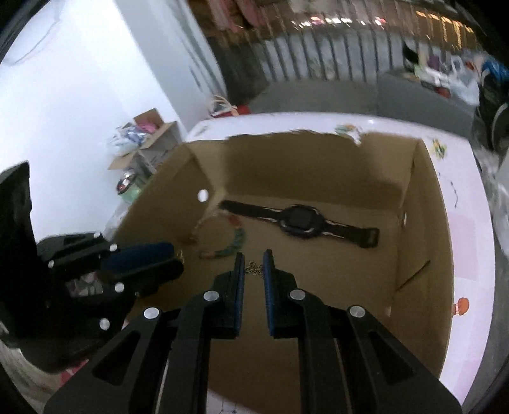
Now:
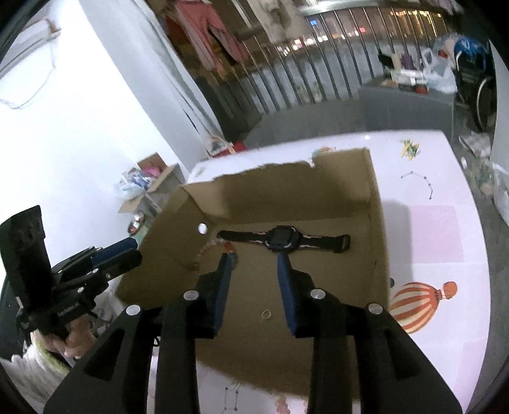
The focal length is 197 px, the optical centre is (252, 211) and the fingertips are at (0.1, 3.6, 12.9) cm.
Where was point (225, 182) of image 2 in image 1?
[242, 144]
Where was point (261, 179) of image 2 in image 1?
[290, 149]
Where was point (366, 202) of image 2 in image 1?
[401, 197]
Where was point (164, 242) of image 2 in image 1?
[158, 208]
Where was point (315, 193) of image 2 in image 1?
[349, 176]
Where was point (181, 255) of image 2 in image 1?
[176, 225]
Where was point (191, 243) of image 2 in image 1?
[188, 212]
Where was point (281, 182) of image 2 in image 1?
[311, 154]
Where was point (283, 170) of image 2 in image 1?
[320, 140]
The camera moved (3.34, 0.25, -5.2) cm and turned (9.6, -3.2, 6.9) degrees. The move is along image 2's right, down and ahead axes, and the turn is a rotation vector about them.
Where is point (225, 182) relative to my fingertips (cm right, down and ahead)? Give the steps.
In image 1: (242, 144)
Lens distortion: small
Corrected for the turn = (242, 144) rotated by (-9.6, 3.2, -6.9) degrees = (247, 180)
Parallax in x = 247 - 225 = 22 px
Pixels from centre = 247 - 252 = -5 px
Depth = (focal length * move right - pixels from centre * move ahead) / parallax = (197 * 3.34 - (-5) * (-5.2)) / 22 = (657.98 - 26) / 22 = 631.98 / 22 = 28.7 cm
Right of the camera = (x - centre x) * depth / focal length = (225 - 252) * 28.7 / 197 = -3.9 cm
Down from the camera = (y - centre y) * depth / focal length = (182 - 211) * 28.7 / 197 = -4.2 cm
From the fingertips = (right, down, depth) - fingertips = (-3.9, -4.2, 28.7) - (0.1, 3.6, 12.9) = (-4.0, -7.8, 15.8) cm
Between the fingers? no
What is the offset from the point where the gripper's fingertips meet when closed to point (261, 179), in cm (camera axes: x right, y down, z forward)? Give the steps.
In image 1: (290, 149)
Lens distortion: small
Corrected for the turn = (290, 149) rotated by (-9.6, 3.2, -6.9) degrees = (294, 179)
Parallax in x = 294 - 261 = 33 px
Pixels from centre = 294 - 252 = 42 px
Depth = (focal length * move right - pixels from centre * move ahead) / parallax = (197 * 3.34 - 42 * (-5.2)) / 33 = (657.98 - (-218.4)) / 33 = 876.38 / 33 = 26.6 cm
Right of the camera = (x - centre x) * depth / focal length = (261 - 252) * 26.6 / 197 = 1.2 cm
Down from the camera = (y - centre y) * depth / focal length = (179 - 211) * 26.6 / 197 = -4.3 cm
From the fingertips = (right, down, depth) - fingertips = (1.2, -4.3, 26.6) - (0.1, 3.6, 12.9) = (1.1, -7.9, 13.7) cm
Between the fingers? no
